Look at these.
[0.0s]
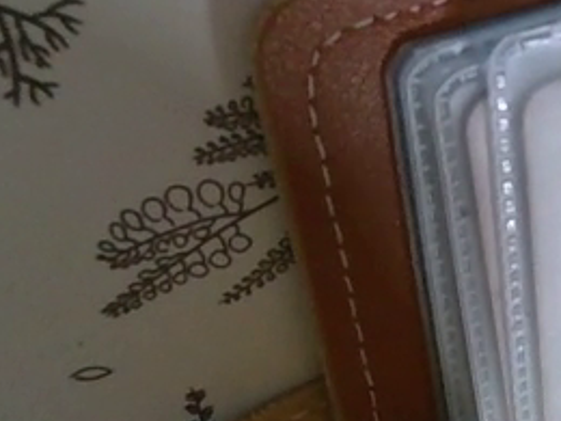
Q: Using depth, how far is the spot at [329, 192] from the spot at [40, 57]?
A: ~25mm
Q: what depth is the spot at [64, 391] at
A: ~82mm
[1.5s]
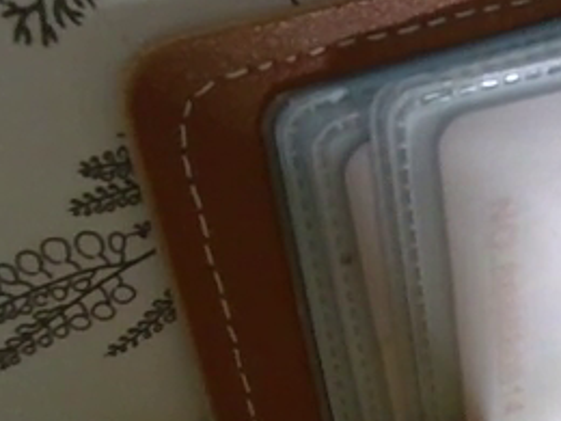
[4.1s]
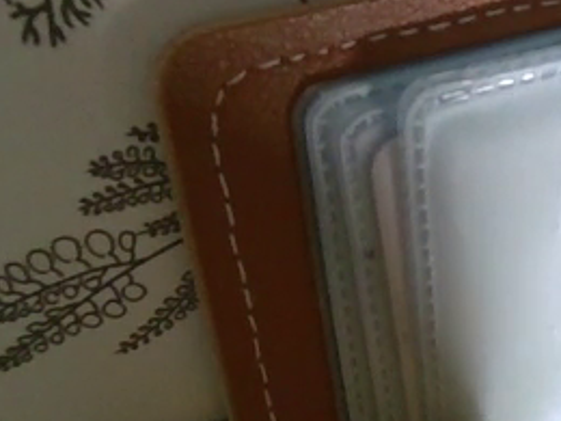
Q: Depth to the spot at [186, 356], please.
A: ~86mm
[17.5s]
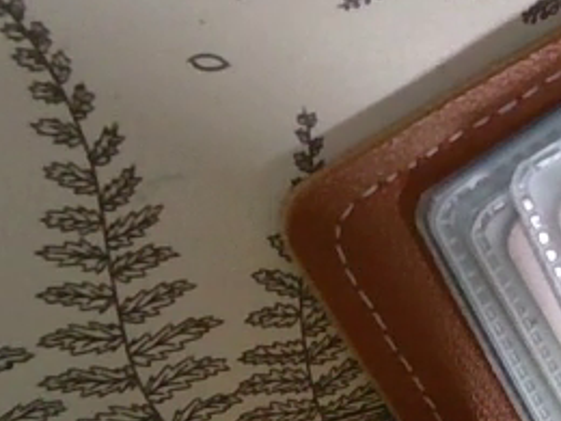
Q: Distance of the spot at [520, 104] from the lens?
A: ~80mm
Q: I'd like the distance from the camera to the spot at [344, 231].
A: ~81mm
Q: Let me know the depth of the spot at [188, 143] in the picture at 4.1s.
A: ~72mm
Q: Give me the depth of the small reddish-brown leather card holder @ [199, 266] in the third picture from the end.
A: ~78mm
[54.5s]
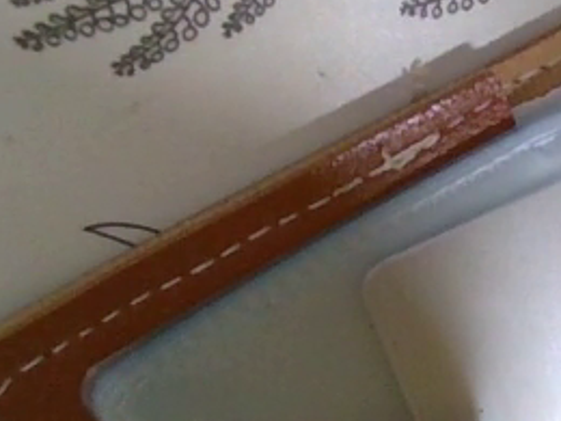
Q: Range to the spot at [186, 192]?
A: ~78mm
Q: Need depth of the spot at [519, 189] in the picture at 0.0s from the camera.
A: ~74mm
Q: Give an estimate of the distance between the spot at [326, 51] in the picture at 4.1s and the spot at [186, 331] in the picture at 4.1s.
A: ~31mm
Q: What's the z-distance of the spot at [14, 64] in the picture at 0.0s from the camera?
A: ~67mm
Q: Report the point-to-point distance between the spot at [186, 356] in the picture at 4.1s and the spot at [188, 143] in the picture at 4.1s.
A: ~24mm
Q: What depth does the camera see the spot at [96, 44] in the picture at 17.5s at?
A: ~75mm
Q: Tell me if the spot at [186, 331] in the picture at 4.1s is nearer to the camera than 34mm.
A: no
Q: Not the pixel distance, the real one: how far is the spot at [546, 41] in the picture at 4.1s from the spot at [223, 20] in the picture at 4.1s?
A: ~28mm
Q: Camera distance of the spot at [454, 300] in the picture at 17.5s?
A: ~84mm
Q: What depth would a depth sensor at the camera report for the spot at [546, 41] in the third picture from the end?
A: ~73mm
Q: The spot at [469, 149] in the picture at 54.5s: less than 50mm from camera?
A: no
